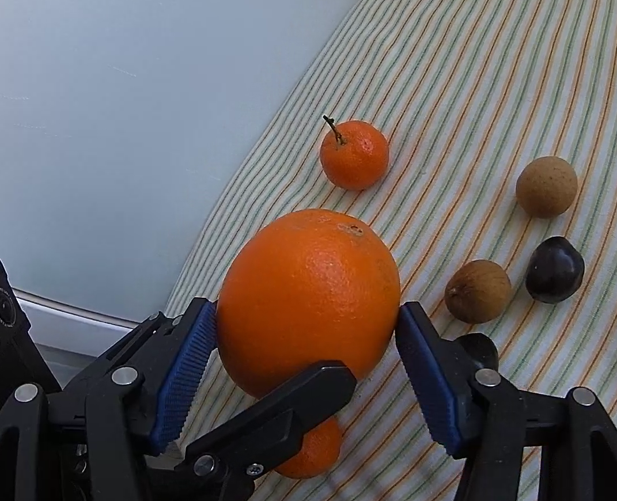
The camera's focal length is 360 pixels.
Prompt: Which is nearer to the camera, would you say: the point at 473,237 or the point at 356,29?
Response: The point at 473,237.

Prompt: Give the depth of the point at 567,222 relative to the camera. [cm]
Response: ~12.1 cm.

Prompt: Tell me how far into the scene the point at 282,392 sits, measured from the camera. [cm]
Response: ~9.0 cm.

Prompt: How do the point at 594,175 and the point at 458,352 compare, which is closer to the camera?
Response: The point at 458,352.

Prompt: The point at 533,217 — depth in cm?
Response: ~13.1 cm.

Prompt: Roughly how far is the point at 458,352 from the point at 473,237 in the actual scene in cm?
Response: ~7.8 cm.

